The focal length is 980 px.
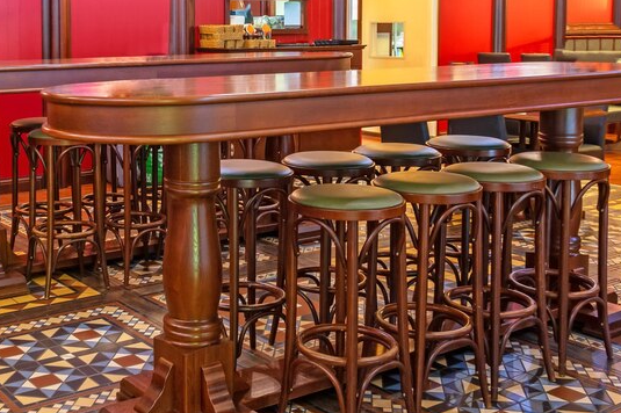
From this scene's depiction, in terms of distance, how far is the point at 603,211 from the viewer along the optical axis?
3794mm

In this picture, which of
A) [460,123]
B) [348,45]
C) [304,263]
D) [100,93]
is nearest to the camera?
[100,93]

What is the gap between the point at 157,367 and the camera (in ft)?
10.2

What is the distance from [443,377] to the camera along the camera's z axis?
12.0 ft

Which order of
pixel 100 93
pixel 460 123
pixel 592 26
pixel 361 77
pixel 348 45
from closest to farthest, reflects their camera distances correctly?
1. pixel 100 93
2. pixel 361 77
3. pixel 460 123
4. pixel 348 45
5. pixel 592 26

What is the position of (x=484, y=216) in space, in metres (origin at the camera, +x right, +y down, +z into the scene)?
(0.61, 0.03, 3.42)

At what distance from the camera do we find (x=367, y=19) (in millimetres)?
11050

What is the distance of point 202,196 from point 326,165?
799mm

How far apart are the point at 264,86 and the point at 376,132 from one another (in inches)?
309

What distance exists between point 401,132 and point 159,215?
1659 millimetres

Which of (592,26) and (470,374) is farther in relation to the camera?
(592,26)

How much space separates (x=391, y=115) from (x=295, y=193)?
0.39 metres

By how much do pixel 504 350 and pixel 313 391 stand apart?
89 centimetres

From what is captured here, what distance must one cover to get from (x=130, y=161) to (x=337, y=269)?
2491 millimetres

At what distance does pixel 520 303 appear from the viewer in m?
3.81

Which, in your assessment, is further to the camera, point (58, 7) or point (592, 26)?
point (592, 26)

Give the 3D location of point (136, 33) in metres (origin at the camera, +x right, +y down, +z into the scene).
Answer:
(-1.40, -1.40, 7.91)

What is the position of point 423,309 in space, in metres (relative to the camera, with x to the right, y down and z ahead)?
(0.37, 0.34, 3.22)

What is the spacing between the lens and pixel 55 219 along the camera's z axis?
5.40m

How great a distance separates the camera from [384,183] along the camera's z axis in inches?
131

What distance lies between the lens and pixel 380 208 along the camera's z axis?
294 cm

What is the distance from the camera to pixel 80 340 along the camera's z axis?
412 cm

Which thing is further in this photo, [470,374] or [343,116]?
[470,374]
